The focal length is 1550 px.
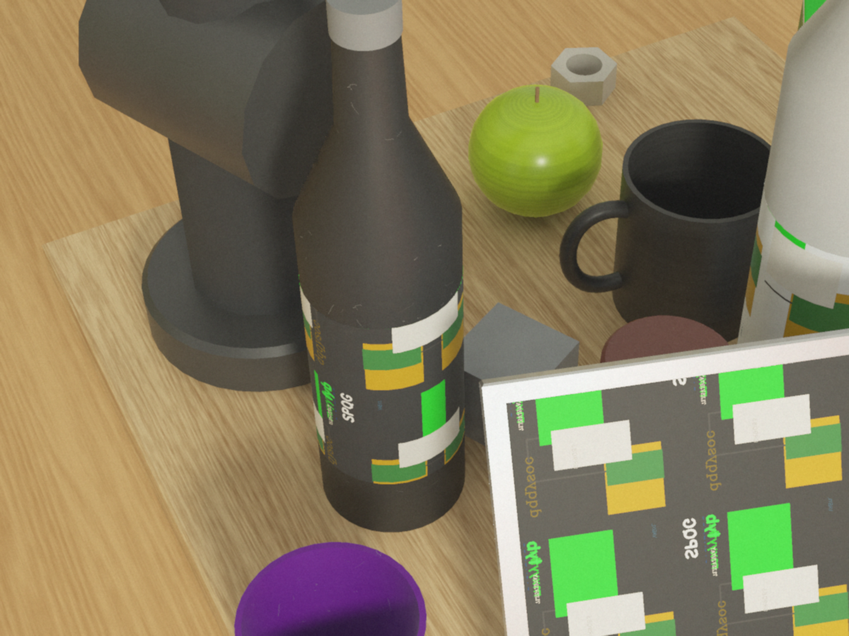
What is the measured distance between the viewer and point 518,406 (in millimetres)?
633

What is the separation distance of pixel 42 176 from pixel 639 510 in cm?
154.6

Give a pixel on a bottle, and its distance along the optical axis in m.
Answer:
(381,290), 0.675 m

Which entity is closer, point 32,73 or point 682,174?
point 682,174

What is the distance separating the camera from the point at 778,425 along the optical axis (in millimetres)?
649

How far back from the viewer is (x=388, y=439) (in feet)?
2.449

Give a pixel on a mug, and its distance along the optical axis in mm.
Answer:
(674, 245), 835 mm

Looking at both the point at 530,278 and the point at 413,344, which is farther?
the point at 530,278

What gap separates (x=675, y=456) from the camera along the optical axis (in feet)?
2.122

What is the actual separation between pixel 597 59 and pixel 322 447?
1.302 ft

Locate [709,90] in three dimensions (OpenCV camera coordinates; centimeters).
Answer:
(19.4, -15.5, 105.4)

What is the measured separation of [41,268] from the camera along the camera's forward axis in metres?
1.926

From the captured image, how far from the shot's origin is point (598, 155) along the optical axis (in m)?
0.937

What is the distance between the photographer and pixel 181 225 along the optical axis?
91.8 centimetres

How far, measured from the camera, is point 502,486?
64.1 cm

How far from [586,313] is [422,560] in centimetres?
19.8

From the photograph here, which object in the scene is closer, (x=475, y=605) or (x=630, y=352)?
(x=630, y=352)

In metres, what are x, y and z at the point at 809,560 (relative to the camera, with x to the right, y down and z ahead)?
(0.165, 0.104, 0.666)

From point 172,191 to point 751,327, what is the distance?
134.3 centimetres
